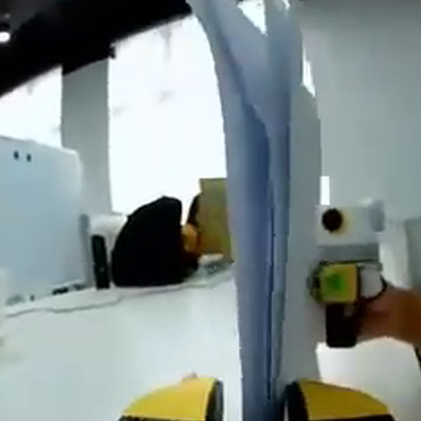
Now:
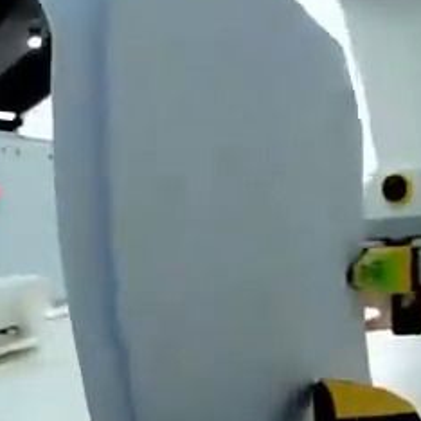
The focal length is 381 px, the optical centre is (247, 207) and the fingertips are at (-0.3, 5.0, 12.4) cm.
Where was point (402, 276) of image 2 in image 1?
[350, 288]
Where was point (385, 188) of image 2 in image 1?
[324, 220]
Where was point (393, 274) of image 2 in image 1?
[345, 285]
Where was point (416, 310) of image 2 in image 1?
[352, 323]
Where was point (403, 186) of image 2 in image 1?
[340, 219]
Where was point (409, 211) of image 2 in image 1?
[346, 239]
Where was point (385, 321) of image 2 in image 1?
[323, 334]
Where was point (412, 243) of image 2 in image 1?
[355, 263]
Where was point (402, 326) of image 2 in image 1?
[335, 339]
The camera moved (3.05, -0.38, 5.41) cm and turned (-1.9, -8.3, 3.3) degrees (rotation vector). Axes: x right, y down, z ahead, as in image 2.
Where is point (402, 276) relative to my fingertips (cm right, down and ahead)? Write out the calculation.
Match in image 1: (350, 288)
Lens distortion: too large to triangulate
Depth by eye ≈ 21.1 cm
Right of the camera ≈ 9.2 cm
Down from the camera ≈ 4.1 cm
Offset = (right, down, depth) - fingertips = (9.2, 4.1, 21.1) - (-0.3, 5.0, 12.4) = (9.5, -0.9, 8.7) cm
Would the fingertips close on that exact spot? no
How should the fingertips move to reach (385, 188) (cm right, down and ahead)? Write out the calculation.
Match in image 1: (324, 220)
Lens distortion: too large to triangulate
Depth by eye ≈ 29.8 cm
Right of the camera ≈ 11.3 cm
Down from the camera ≈ -1.6 cm
Offset = (right, down, depth) - fingertips = (11.3, -1.6, 29.8) - (-0.3, 5.0, 12.4) = (11.6, -6.6, 17.4) cm
Would the fingertips close on that exact spot? no
